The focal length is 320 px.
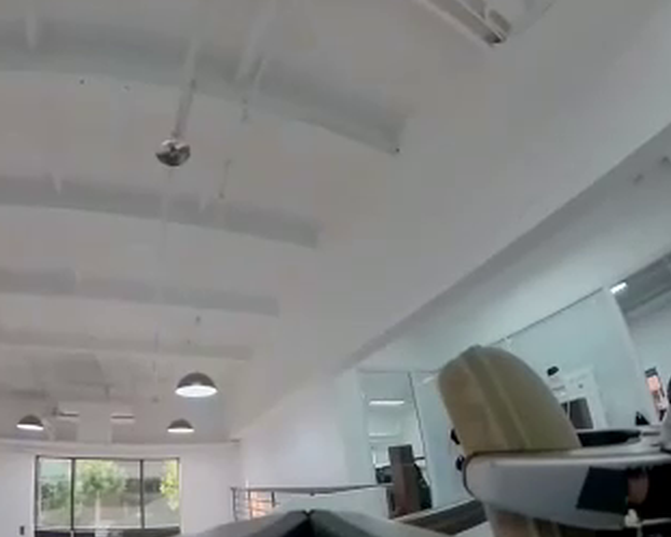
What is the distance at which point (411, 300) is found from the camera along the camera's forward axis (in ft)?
8.36

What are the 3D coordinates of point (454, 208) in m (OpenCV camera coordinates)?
(0.846, -0.452, 2.349)

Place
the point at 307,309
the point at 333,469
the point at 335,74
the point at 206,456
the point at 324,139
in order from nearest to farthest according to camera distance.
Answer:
the point at 335,74
the point at 324,139
the point at 333,469
the point at 307,309
the point at 206,456

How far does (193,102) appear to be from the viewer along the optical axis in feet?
8.05

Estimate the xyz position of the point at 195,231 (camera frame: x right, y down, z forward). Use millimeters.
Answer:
(-1590, -467, 3612)

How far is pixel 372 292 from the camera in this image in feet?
9.97

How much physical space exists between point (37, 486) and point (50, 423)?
178.7cm

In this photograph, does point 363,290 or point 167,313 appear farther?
point 167,313

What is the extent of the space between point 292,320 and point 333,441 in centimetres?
179.6

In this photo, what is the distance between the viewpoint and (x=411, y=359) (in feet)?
15.46

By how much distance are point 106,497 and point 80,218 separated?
576.6 centimetres

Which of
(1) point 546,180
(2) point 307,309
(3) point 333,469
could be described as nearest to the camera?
(1) point 546,180

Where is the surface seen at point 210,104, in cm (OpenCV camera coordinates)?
(-96.7, -136.1, 250.7)

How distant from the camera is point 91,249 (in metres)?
3.37

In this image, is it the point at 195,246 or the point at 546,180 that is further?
the point at 195,246

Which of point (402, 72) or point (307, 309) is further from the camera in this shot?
point (307, 309)

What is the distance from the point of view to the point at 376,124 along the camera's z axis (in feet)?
9.61

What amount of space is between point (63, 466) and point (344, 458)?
261.00 inches

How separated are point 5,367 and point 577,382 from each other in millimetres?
8880

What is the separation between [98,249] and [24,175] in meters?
1.22

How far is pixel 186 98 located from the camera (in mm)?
2214

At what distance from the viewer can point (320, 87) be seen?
2.58m

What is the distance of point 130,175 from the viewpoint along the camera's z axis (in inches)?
112.73
